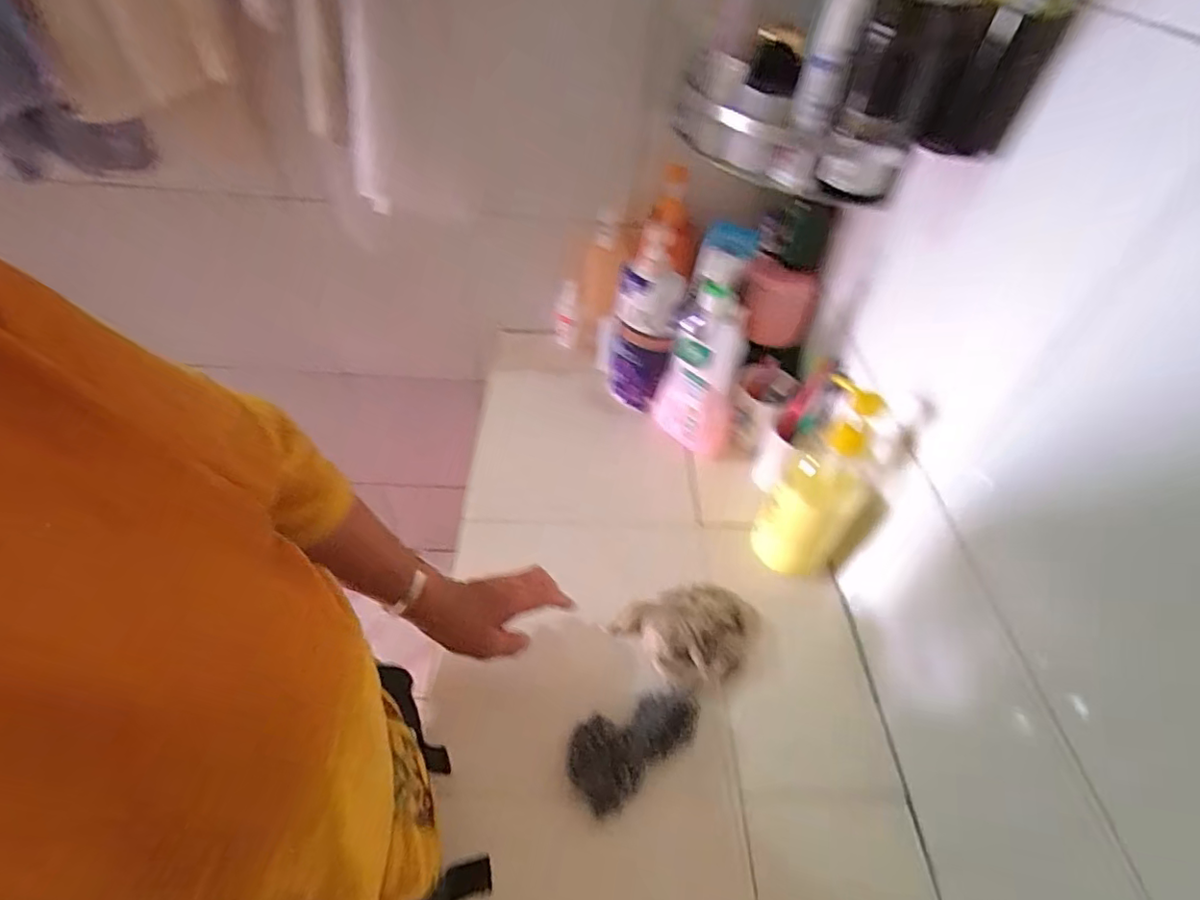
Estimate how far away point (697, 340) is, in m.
0.70
